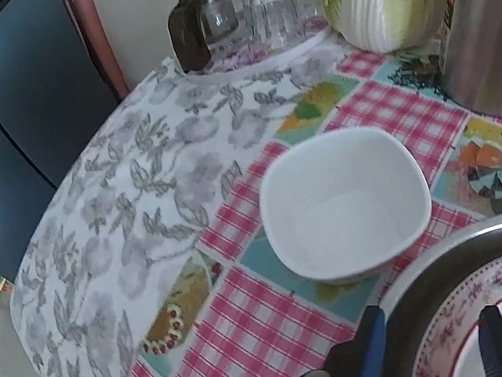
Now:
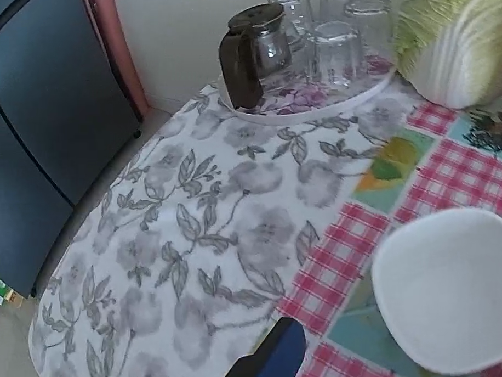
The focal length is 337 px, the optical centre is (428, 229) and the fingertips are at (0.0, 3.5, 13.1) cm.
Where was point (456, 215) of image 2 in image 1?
[344, 135]
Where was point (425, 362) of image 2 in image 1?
[299, 270]
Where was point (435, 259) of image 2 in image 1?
[325, 179]
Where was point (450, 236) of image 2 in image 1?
[339, 156]
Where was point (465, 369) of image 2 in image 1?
[335, 275]
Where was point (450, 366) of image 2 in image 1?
[322, 272]
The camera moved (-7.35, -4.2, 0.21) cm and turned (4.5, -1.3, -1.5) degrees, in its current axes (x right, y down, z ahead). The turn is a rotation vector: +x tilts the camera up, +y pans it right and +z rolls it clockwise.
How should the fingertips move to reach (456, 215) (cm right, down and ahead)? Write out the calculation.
In image 1: (344, 135)
Lens distortion: small
With the camera's turn undone = (344, 135) rotated by (-4.5, 1.3, 1.5) degrees = (356, 161)
Disparity in x = 356 - 456 = -100 px
Pixels from centre = 356 - 428 = -72 px
Depth = (focal length * move right - pixels from centre * move ahead) / disparity = (337 * (-7.35) - (-72) * 0.21) / (-100) = (-2476.95 - (-15.12)) / (-100) = -2461.83 / (-100) = 24.6 cm
Right of the camera = (x - centre x) * depth / focal length = (456 - 428) * 24.6 / 337 = 2.0 cm
Down from the camera = (y - centre y) * depth / focal length = (215 - 229) * 24.6 / 337 = -1.0 cm
From the fingertips = (right, down, depth) - fingertips = (2.0, -1.0, 24.6) - (0.0, 3.5, 13.1) = (2.0, -4.5, 11.5) cm
Is that point where the fingertips would close? no
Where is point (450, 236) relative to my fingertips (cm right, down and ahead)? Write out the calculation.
In image 1: (339, 156)
Lens distortion: small
With the camera's turn undone = (339, 156) rotated by (-4.5, 1.3, 1.5) degrees = (350, 181)
Disparity in x = 350 - 450 = -100 px
Pixels from centre = 350 - 428 = -78 px
Depth = (focal length * move right - pixels from centre * move ahead) / disparity = (337 * (-7.35) - (-78) * 0.21) / (-100) = (-2476.95 - (-16.38)) / (-100) = -2460.57 / (-100) = 24.6 cm
Right of the camera = (x - centre x) * depth / focal length = (450 - 428) * 24.6 / 337 = 1.6 cm
Down from the camera = (y - centre y) * depth / focal length = (236 - 229) * 24.6 / 337 = 0.5 cm
From the fingertips = (right, down, depth) - fingertips = (1.6, 0.5, 24.6) - (0.0, 3.5, 13.1) = (1.6, -3.0, 11.5) cm
Is that point where the fingertips would close? no
